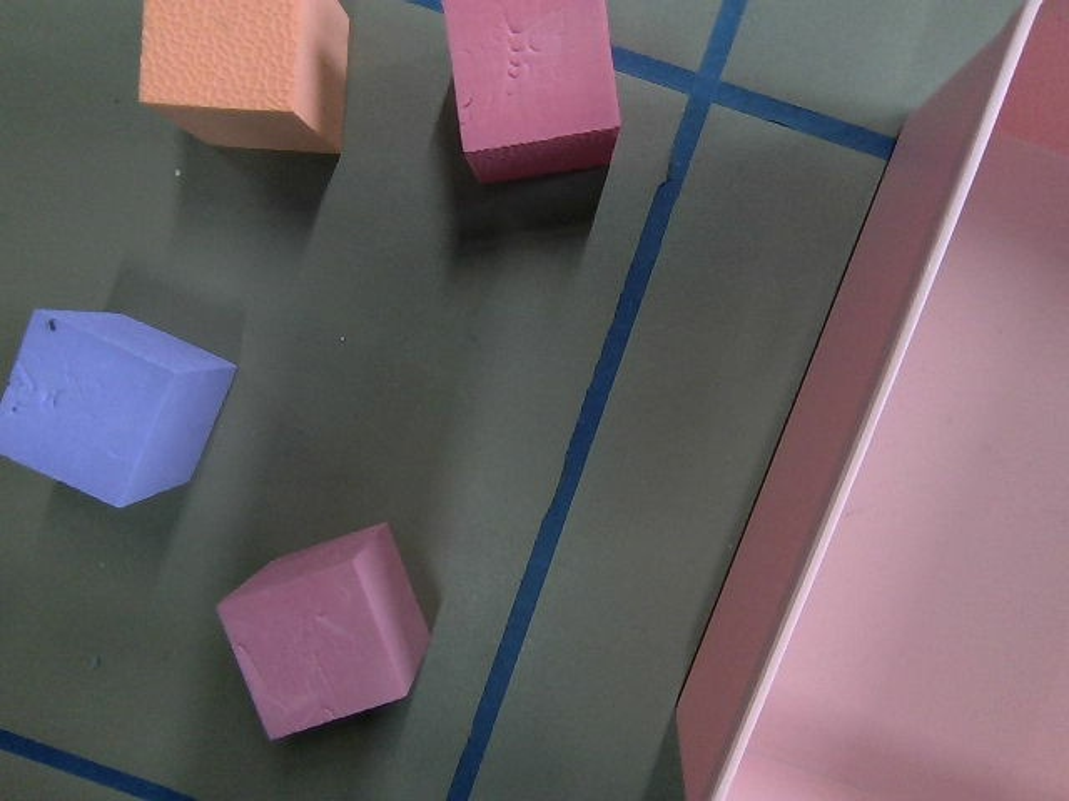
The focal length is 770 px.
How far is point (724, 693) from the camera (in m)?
0.291
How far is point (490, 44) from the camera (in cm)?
28.5
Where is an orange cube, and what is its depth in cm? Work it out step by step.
Location: (246, 74)
Opposite edges: (140, 66), (344, 77)
Apparent size = √((344 - 140)² + (77 - 66)²) = 204 px
Actual size ≈ 8.0 cm
Depth = focal length × actual size / apparent size = 770 × 8.0 / 204 = 30.2 cm
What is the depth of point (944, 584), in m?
0.350
